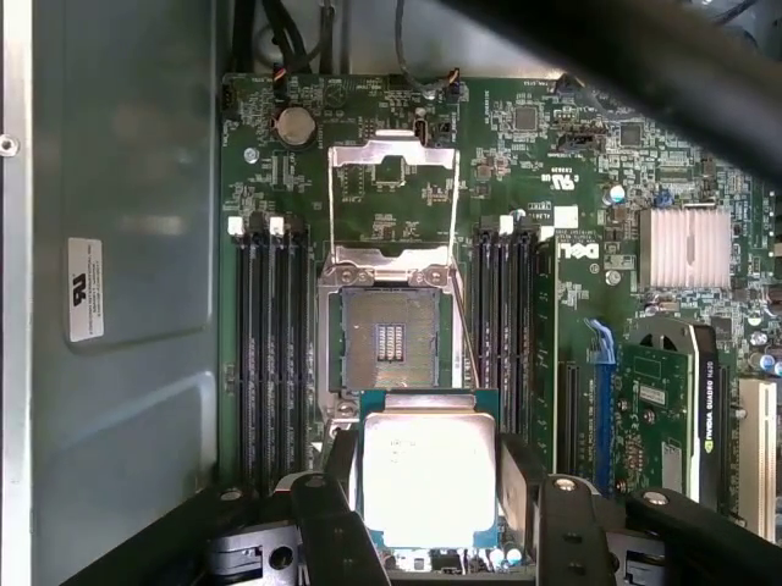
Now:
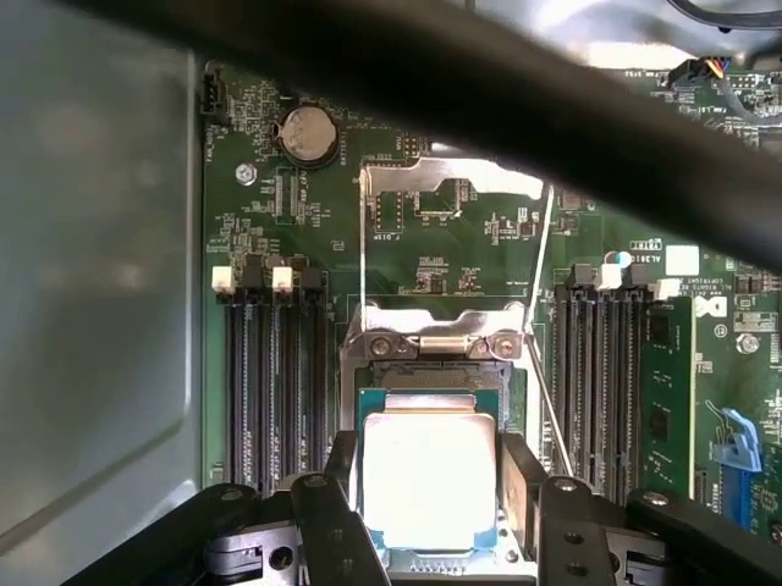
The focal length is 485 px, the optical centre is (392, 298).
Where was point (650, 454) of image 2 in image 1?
[538, 353]
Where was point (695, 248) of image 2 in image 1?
[575, 208]
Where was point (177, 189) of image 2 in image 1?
[204, 164]
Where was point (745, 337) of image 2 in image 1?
[612, 273]
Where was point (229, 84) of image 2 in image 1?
[239, 91]
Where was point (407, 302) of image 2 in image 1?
[365, 245]
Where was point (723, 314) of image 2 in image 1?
[596, 256]
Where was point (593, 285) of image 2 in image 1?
[496, 231]
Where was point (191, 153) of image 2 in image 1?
[212, 139]
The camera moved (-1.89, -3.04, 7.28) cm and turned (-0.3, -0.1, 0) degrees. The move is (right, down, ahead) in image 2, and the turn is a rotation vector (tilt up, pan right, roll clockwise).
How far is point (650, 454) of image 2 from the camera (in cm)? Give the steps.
Match in image 1: (538, 353)
Lens distortion: small
With the camera's turn undone = (538, 353) rotated by (0.3, 0.1, 0) degrees = (539, 350)
Disparity in x = 539 − 650 = -111 px
Pixels from centre = 539 − 392 = 147 px
Depth = (focal length × move right − pixels from centre × move ahead) / disparity = (485 × (-1.89) − 147 × 7.28) / (-111) = (-916.65 − 1070.16) / (-111) = -1986.81 / (-111) = 17.9 cm
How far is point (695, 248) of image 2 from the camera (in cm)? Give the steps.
Match in image 1: (575, 208)
Lens distortion: small
With the camera's turn undone = (575, 208) rotated by (0.3, 0.1, 0) degrees = (576, 205)
Disparity in x = 576 − 695 = -119 px
Pixels from centre = 576 − 392 = 184 px
Depth = (focal length × move right − pixels from centre × move ahead) / disparity = (485 × (-1.89) − 184 × 7.28) / (-119) = (-916.65 − 1339.52) / (-119) = -2256.17 / (-119) = 19.0 cm
